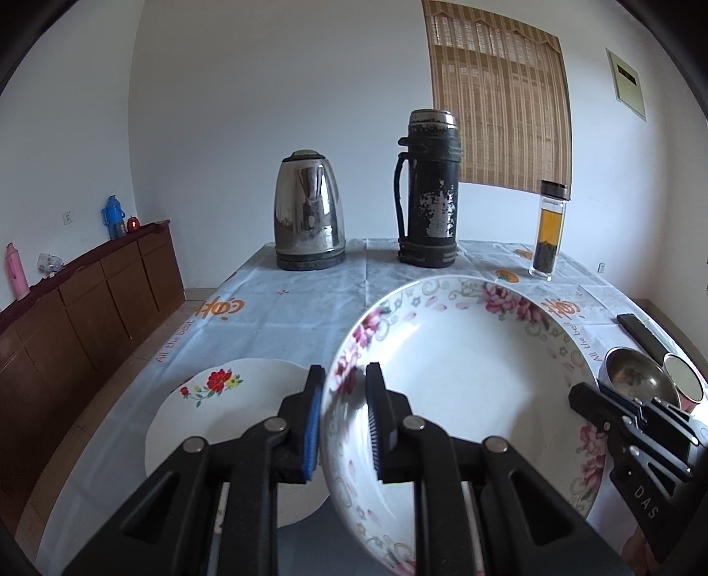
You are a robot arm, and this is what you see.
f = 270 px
The point at [131, 196] and the point at [413, 179]: distance? Give it in cm.
approximately 263 cm
The point at [519, 448] and the point at [536, 348]: distance? Give it in cm.
approximately 7 cm
How do the point at [536, 348] and the point at [264, 223] compare, which is closer to the camera?
the point at [536, 348]
Farther one, the point at [347, 199] or the point at [413, 179]?
the point at [347, 199]
Camera-wise, the point at [519, 448] or the point at [335, 175], which is closer?
the point at [519, 448]
Work out how far the point at [131, 196] is from the camera's viewpoint. Give it in cm.
approximately 180 cm
How far is the point at [347, 199] to the point at [264, 223]? Give it in cm.
approximately 64 cm
